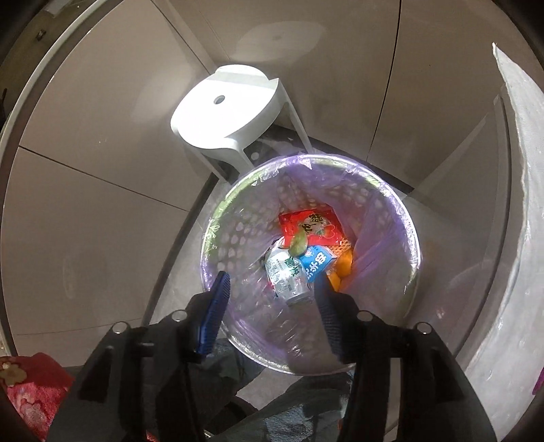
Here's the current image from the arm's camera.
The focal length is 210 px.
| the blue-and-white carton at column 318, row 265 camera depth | 40 centimetres. |
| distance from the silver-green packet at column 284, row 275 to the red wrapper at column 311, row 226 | 11 centimetres. |
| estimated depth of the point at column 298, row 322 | 30 centimetres. |
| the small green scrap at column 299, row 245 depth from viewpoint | 40 centimetres. |
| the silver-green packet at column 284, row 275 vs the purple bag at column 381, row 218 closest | The purple bag. |
